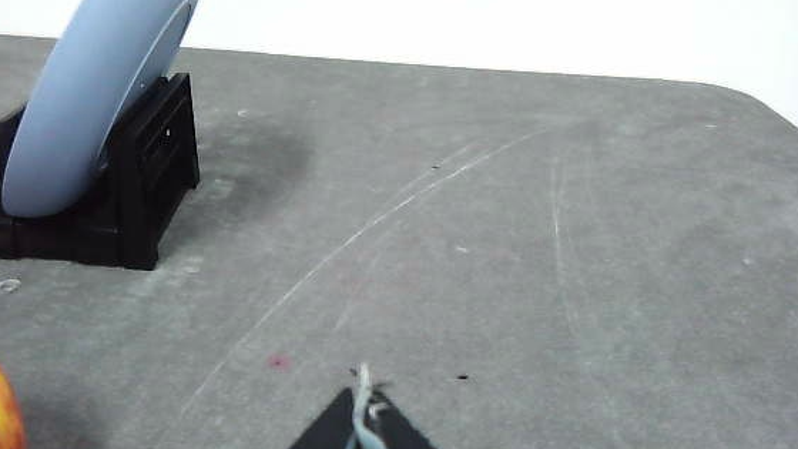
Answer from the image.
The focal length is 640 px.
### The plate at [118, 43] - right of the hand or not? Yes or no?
No.

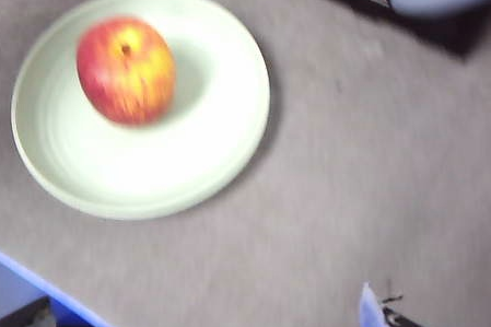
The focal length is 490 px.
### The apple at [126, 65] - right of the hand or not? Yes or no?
No.

